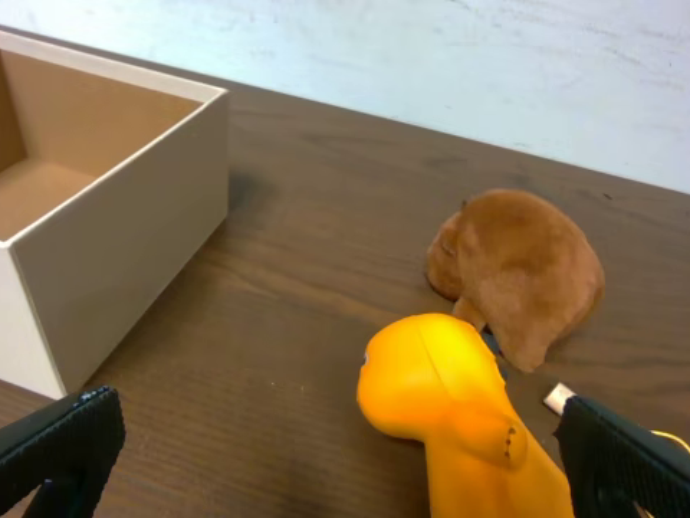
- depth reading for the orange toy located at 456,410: 19.3 centimetres
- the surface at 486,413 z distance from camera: 18.7 centimetres
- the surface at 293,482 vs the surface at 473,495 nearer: the surface at 473,495
